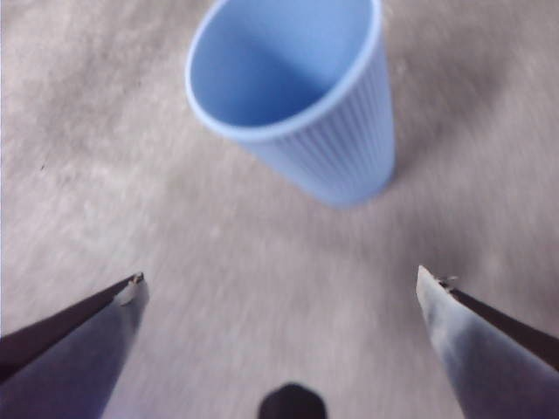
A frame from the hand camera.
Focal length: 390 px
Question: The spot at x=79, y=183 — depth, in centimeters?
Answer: I'd say 33.5 centimeters.

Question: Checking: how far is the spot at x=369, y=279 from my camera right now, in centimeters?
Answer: The camera is 21.2 centimeters from the spot at x=369, y=279.

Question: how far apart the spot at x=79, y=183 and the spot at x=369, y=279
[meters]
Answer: About 0.258 meters, straight-line.

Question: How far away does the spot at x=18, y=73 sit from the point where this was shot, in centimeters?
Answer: 44.6 centimeters.

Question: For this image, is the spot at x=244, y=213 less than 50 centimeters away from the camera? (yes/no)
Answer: yes

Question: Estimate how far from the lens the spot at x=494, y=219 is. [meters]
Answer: I'd say 0.198 meters.

